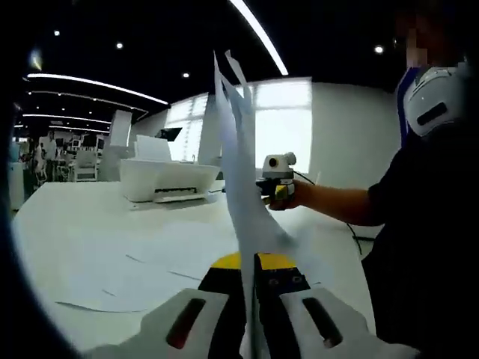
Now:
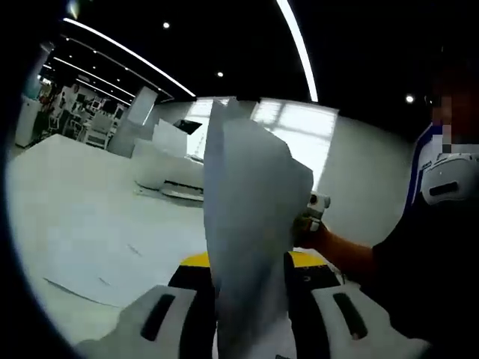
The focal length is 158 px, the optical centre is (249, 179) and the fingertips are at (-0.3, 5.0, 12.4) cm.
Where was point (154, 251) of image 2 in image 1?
[154, 256]
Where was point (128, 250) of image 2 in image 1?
[129, 261]
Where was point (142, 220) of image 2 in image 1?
[139, 231]
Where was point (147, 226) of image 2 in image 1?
[145, 236]
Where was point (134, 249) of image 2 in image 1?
[134, 258]
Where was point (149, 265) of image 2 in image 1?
[151, 270]
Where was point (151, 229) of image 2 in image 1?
[149, 237]
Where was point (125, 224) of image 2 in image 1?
[123, 239]
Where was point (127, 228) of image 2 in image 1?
[126, 242]
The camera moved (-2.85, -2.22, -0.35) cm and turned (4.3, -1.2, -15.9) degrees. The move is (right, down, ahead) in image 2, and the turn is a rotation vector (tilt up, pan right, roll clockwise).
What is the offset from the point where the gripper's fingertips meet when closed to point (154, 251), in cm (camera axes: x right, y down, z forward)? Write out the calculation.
Same point in image 1: (154, 256)
Lens distortion: too large to triangulate
Depth ~ 19.8 cm
Right of the camera ~ -15.1 cm
Down from the camera ~ 11.4 cm
From the fingertips = (right, down, depth) - fingertips = (-15.1, 11.4, 19.8) - (-0.3, 5.0, 12.4) = (-14.8, 6.4, 7.4) cm
Is that point where the fingertips would close? no
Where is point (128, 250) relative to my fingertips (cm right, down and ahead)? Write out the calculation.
Same point in image 1: (129, 261)
Lens distortion: too large to triangulate
Depth ~ 16.2 cm
Right of the camera ~ -17.8 cm
Down from the camera ~ 10.3 cm
From the fingertips = (right, down, depth) - fingertips = (-17.8, 10.3, 16.2) - (-0.3, 5.0, 12.4) = (-17.5, 5.3, 3.8) cm
Is that point where the fingertips would close? no
